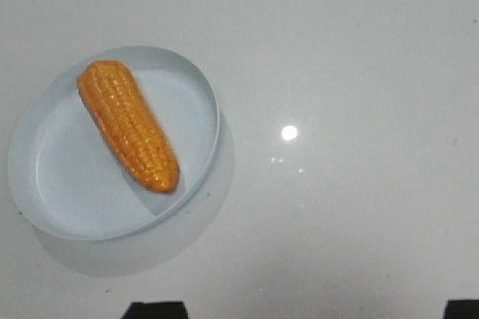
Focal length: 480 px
left or right: which way should the plate at (71, 187) move to be centred horizontally in the shot?
A: right
B: left
Answer: A
Does the corn have a width larger than 6.2 cm?
A: No
B: Yes
Answer: A
How do I get the corn at (113, 97) to the location of the plate at (71, 187)? Answer in camera directions: left/right, up/down, forward/back.
A: 4.5 cm left / 7.1 cm down / 2.4 cm forward
B: 4.5 cm right / 7.1 cm up / 2.4 cm forward
C: 4.5 cm left / 7.1 cm up / 2.4 cm forward
D: 4.5 cm right / 7.1 cm down / 2.4 cm forward
Answer: A
